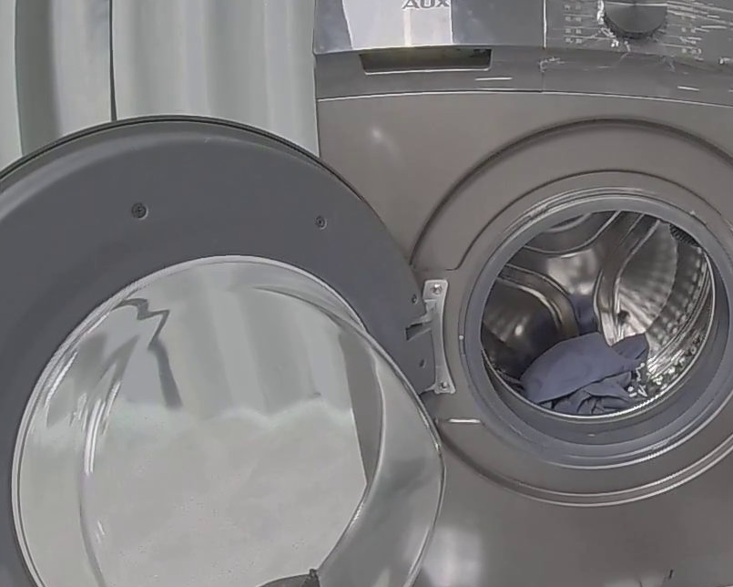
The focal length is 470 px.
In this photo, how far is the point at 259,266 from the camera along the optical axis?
32.4 cm

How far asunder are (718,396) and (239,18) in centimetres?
114.7

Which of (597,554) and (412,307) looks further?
(597,554)

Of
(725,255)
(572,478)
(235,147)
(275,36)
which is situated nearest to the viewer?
(235,147)

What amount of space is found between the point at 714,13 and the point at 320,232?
400mm

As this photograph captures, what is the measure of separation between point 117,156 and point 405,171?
269mm

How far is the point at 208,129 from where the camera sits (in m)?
0.288

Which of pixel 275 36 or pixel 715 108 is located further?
pixel 275 36

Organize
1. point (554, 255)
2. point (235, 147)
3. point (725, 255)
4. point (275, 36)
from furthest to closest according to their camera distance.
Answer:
1. point (275, 36)
2. point (554, 255)
3. point (725, 255)
4. point (235, 147)

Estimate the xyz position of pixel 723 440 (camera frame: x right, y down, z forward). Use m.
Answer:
(0.423, 0.179, 0.441)

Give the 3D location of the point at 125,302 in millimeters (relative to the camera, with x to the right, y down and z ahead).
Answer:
(-134, 3, 264)

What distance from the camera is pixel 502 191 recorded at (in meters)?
0.443

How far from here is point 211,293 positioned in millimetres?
301

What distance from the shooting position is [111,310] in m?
0.259

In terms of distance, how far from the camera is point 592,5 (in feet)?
1.163

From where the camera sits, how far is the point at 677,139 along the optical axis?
1.217 ft

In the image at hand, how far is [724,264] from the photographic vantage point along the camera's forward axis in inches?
15.18

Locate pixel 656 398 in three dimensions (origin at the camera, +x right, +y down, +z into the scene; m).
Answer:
(0.369, 0.136, 0.522)

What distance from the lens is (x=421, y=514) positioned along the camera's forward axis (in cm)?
35.2

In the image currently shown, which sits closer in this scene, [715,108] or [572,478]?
[715,108]

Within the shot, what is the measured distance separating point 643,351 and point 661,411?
20.8cm

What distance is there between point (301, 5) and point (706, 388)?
1035 mm

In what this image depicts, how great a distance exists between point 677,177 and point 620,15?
0.536ft
